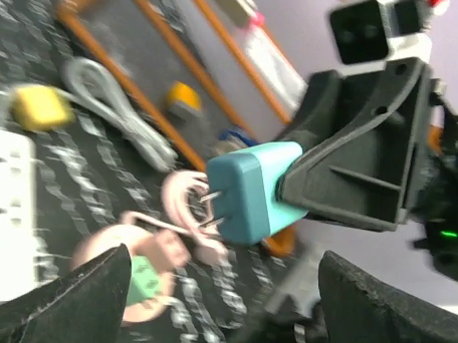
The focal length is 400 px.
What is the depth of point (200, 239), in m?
0.540
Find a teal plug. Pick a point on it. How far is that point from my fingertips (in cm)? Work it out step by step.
Where the fingertips would meet: pixel (221, 257), depth ≈ 14.9 cm
Teal plug: pixel (244, 177), depth ≈ 17.4 cm
Forward = object depth - fingertip depth = 17.4 - 14.9 = 2.5 cm
Right of the fingertips ≈ 1.0 cm
Down from the fingertips ≈ -3.2 cm
Distance = sqrt(forward^2 + right^2 + down^2) = sqrt(2.5^2 + 1.0^2 + (-3.2)^2) = 4.2 cm
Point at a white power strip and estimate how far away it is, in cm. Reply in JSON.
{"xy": [0, 245], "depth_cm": 32.8}
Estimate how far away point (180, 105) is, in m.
0.591
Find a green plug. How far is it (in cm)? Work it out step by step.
Pixel: (146, 280)
Edges: (143, 301), (148, 259)
Size in pixels = sqrt((148 - 143)^2 + (301 - 259)^2) = 42 px
True size ≈ 4.0 cm
Depth = focal length * true size / size in pixels = 400 * 4.0 / 42 = 38.1 cm
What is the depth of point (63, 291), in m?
0.098
